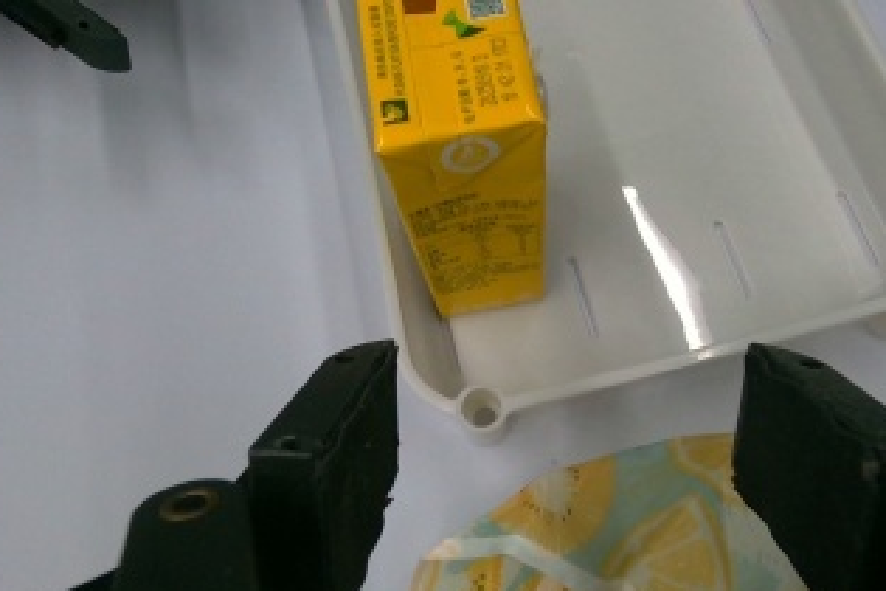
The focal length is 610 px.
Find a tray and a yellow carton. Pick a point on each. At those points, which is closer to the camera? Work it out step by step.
Tray: at (760, 218), depth ≈ 25.4 cm
Yellow carton: at (457, 113), depth ≈ 14.3 cm
Compare the depths: 14.3 < 25.4
Closer: yellow carton
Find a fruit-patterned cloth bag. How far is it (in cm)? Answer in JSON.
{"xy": [623, 572], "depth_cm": 15.1}
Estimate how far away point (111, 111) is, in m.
0.280
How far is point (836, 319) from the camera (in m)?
0.204
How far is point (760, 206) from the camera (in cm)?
25.6
